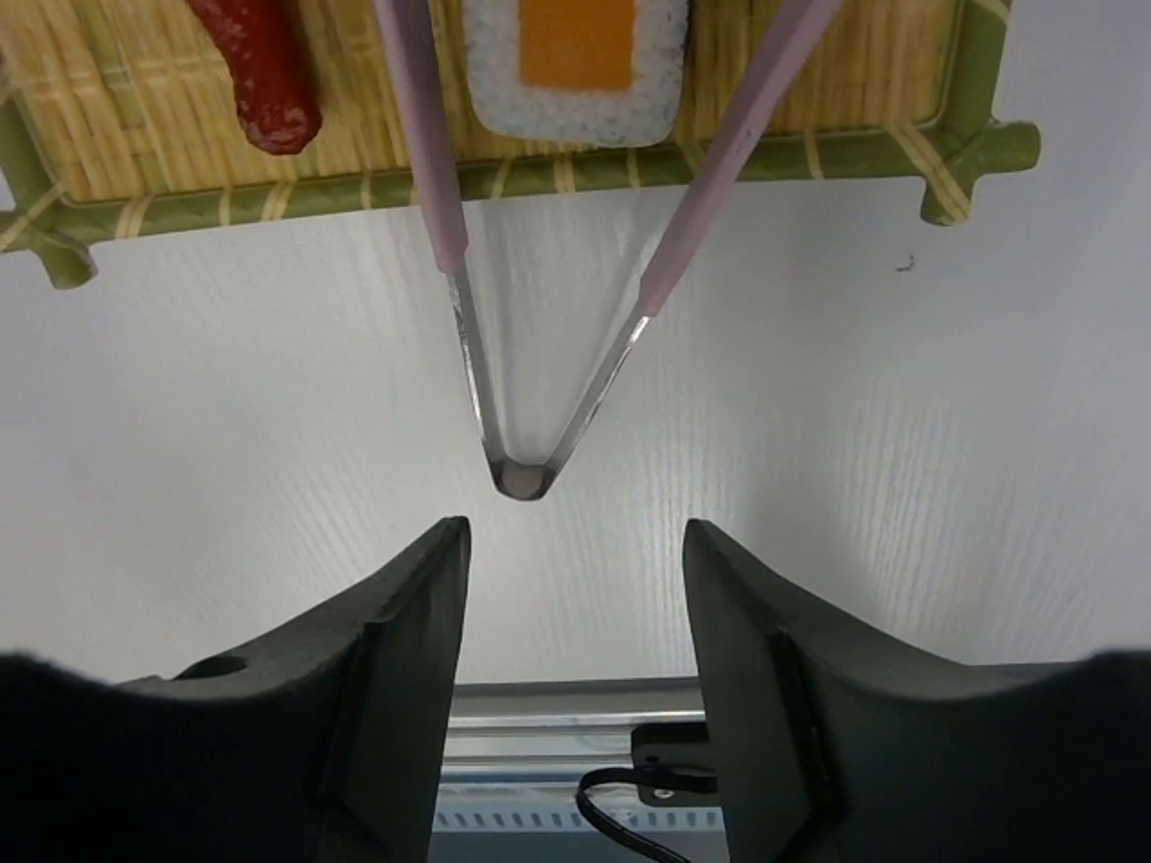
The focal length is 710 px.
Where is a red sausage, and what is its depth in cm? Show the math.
Location: (277, 108)
Endpoints: (235, 80), (300, 51)
Size in the image = √((300 - 235)² + (80 - 51)²) = 71 px
Actual size ≈ 1.4 cm
Depth = focal length × actual size / size in the image = 710 × 1.4 / 71 = 14.0 cm
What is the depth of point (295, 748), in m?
0.060
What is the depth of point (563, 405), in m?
0.215
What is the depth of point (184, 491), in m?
0.248
